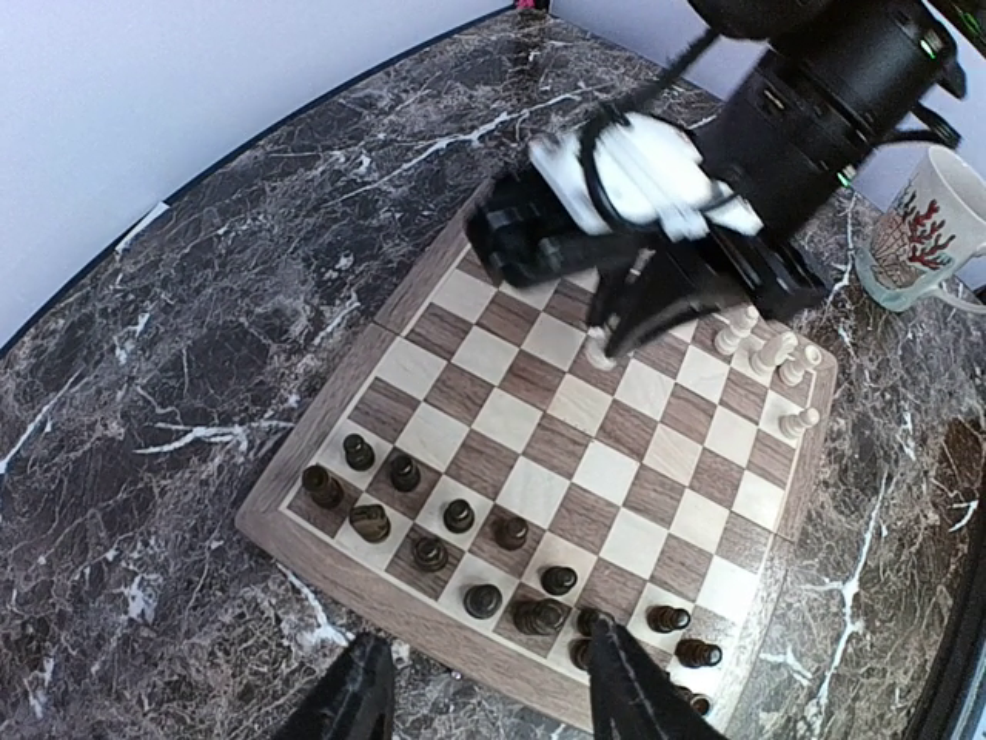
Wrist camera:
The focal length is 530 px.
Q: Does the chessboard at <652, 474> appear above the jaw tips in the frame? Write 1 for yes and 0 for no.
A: 1.
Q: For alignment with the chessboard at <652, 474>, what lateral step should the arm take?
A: Just about 0.092 m right.
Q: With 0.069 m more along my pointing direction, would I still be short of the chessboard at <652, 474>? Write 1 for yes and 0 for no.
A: 1
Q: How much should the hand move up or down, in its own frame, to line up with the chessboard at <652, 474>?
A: It's 0.078 m down.
